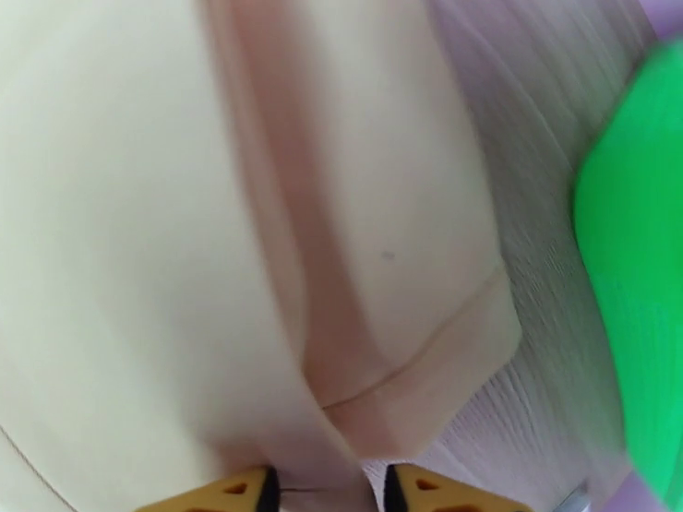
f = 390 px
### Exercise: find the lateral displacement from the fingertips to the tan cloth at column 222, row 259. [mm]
29 mm to the left to line up with the tan cloth at column 222, row 259.

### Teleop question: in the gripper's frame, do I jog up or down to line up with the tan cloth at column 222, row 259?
For pointing at the tan cloth at column 222, row 259, the required vertical shift in the gripper's own frame is up.

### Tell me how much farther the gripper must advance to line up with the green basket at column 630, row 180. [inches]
2 in.

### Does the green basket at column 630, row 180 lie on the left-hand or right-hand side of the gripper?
Right, that's it.

